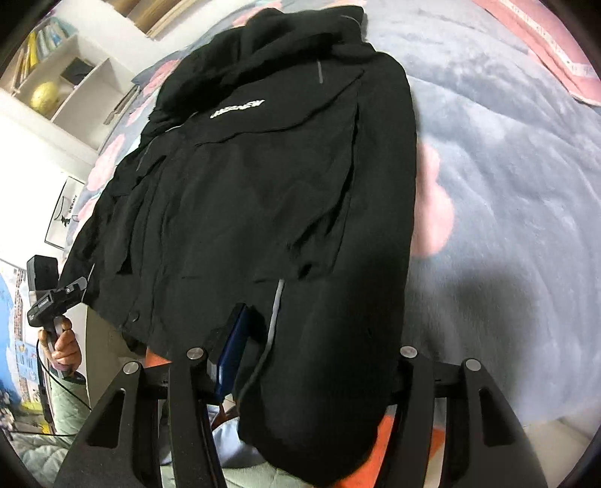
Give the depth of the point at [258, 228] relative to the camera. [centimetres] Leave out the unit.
14.8

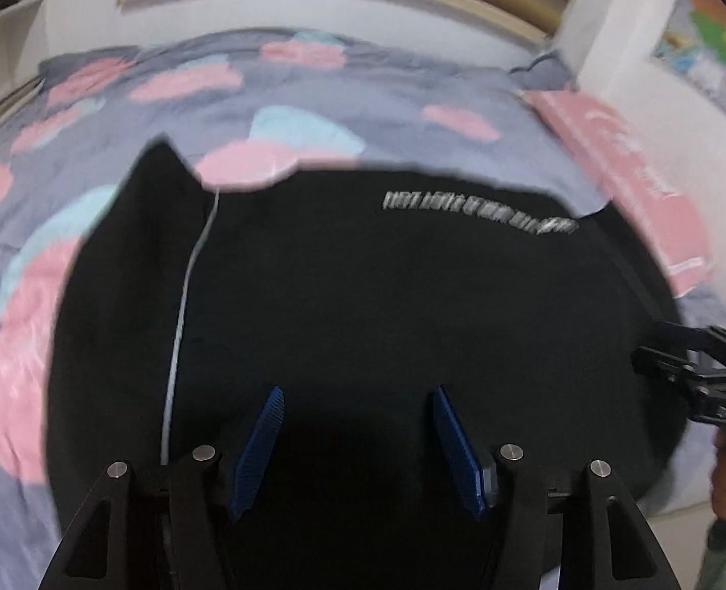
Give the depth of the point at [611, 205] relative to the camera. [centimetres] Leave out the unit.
27.4

